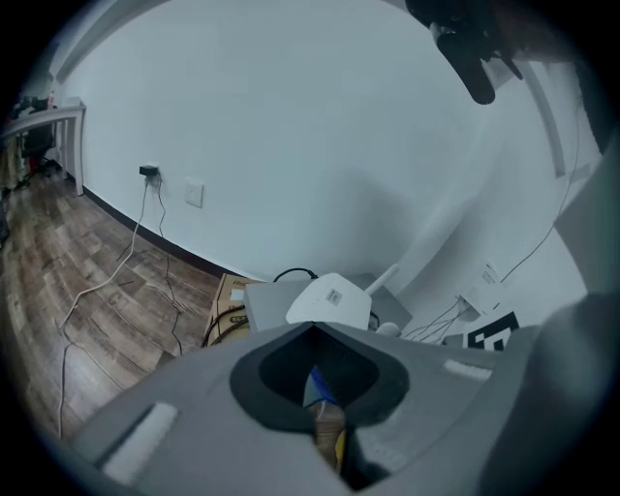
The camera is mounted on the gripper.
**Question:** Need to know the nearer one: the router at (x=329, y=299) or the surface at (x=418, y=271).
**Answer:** router at (x=329, y=299)

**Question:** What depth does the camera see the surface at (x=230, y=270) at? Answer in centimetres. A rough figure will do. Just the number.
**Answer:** 60

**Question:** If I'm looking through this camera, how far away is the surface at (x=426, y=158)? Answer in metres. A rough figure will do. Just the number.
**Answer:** 0.35

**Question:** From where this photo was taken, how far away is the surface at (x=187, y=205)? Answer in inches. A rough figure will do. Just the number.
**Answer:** 18

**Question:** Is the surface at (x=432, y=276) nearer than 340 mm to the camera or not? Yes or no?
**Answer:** No

